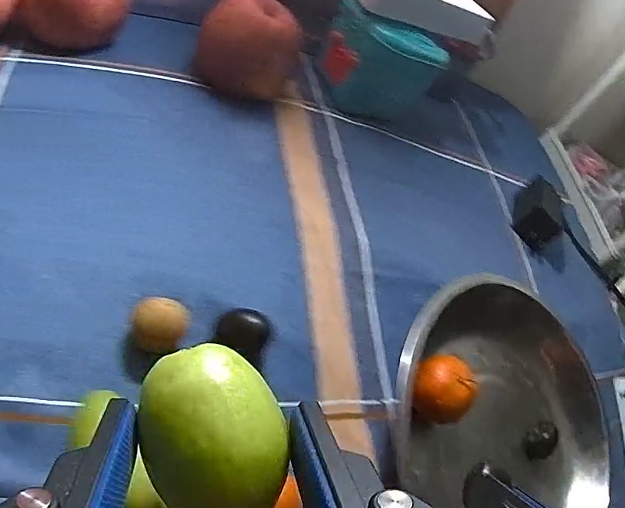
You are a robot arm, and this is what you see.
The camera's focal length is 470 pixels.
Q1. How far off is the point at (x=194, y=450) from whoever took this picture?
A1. 9.5 cm

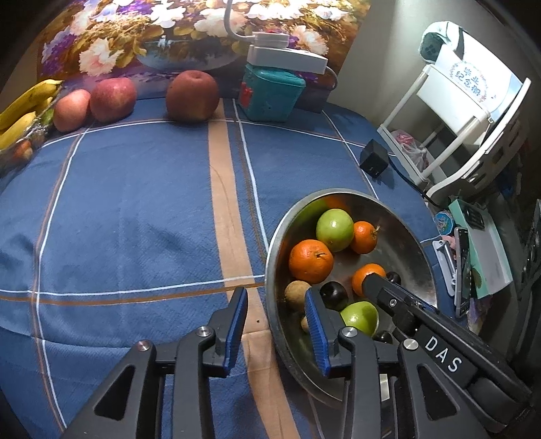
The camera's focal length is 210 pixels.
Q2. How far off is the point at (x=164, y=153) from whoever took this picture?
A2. 19.9 cm

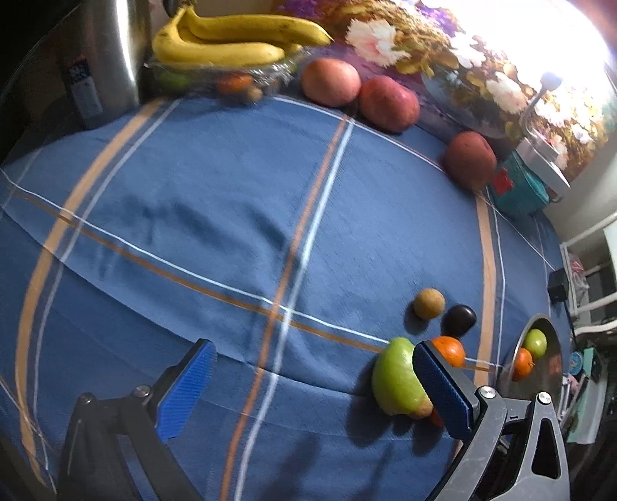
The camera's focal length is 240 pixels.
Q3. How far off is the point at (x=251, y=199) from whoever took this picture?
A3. 17.3 cm

